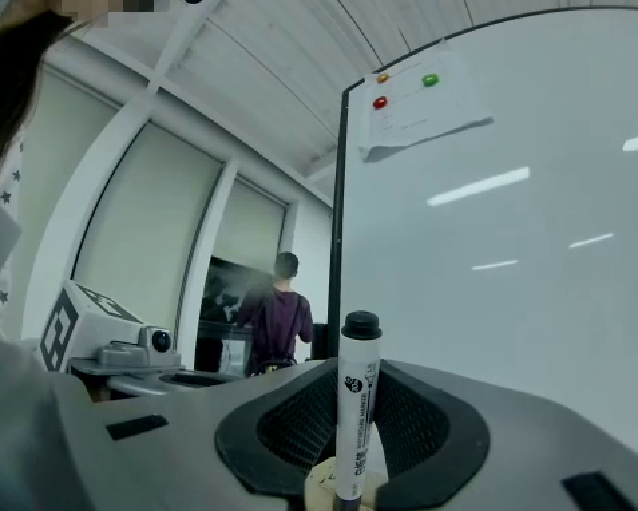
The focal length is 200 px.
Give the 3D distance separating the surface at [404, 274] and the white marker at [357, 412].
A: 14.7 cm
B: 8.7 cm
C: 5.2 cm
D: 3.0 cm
A
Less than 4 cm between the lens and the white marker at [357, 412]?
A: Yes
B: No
B
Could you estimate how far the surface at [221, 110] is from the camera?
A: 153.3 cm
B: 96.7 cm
A
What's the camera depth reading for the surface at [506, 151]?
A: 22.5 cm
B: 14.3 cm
B
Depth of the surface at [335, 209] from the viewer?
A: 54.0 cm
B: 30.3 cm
B
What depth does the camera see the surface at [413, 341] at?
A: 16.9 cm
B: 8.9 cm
A
